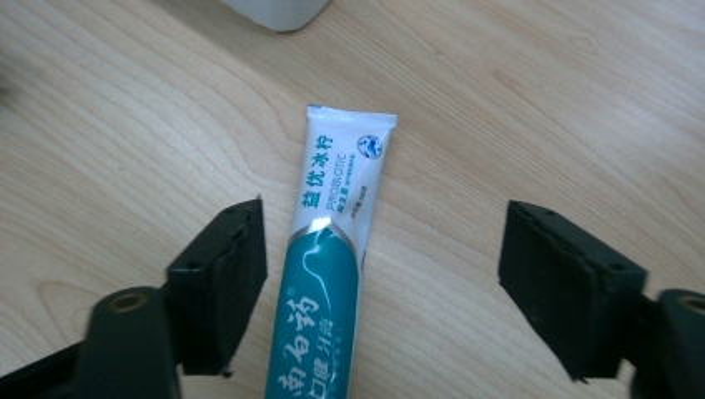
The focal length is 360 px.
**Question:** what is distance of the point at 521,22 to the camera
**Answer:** The depth is 23 cm.

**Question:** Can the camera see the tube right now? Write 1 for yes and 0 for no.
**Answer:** 1

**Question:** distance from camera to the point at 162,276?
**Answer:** 16 cm from the camera.

